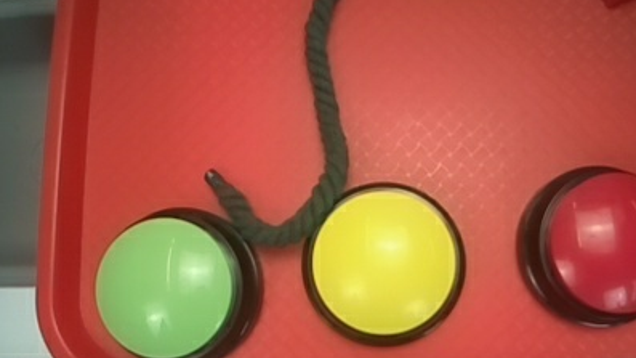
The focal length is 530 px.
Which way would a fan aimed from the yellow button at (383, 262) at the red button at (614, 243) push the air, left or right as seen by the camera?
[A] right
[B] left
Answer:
[A] right
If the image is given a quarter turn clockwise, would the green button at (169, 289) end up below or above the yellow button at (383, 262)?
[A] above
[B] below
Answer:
[A] above
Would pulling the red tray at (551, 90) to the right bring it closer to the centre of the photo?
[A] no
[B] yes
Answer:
[A] no
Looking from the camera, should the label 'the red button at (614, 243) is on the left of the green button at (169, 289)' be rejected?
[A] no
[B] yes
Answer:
[B] yes
